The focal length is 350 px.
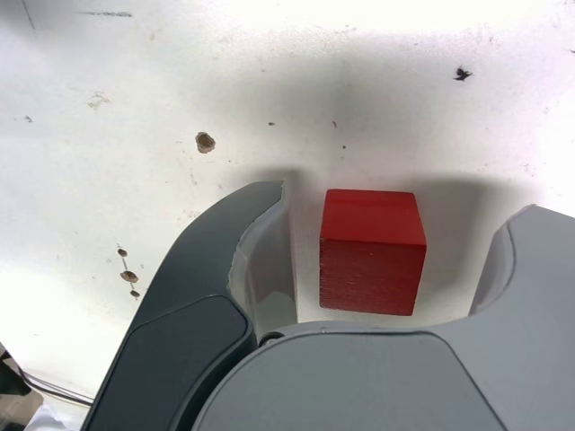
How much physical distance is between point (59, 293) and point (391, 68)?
0.862ft

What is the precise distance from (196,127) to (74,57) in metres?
0.06

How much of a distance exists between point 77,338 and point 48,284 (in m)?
0.06

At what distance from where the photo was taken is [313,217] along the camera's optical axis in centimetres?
17.8

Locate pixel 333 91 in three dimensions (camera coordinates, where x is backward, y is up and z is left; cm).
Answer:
(-14.2, 5.1, -2.0)

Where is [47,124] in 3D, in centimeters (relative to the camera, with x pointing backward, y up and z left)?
(-17.4, 4.6, 11.9)

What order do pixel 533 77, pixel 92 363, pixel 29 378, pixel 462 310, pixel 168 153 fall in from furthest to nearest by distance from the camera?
pixel 29 378, pixel 92 363, pixel 462 310, pixel 168 153, pixel 533 77

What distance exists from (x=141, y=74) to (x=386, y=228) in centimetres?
12.3

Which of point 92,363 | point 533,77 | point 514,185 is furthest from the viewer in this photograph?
point 92,363

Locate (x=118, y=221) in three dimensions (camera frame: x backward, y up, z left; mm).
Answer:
(-203, -3, 97)

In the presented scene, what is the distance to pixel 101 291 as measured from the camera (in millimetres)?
243

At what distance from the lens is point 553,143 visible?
0.14m

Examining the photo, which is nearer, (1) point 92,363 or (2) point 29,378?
(1) point 92,363

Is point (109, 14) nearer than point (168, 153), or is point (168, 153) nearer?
point (109, 14)

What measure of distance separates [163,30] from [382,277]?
13.1 centimetres

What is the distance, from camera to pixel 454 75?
13.1cm

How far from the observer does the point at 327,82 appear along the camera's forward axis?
0.14 meters

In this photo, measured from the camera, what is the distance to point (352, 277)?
0.451 ft

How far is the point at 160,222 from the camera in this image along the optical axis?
197mm

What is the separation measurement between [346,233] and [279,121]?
57 millimetres

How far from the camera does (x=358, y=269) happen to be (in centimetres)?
13.5

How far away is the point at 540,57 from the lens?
0.12 metres

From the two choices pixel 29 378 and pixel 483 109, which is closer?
pixel 483 109
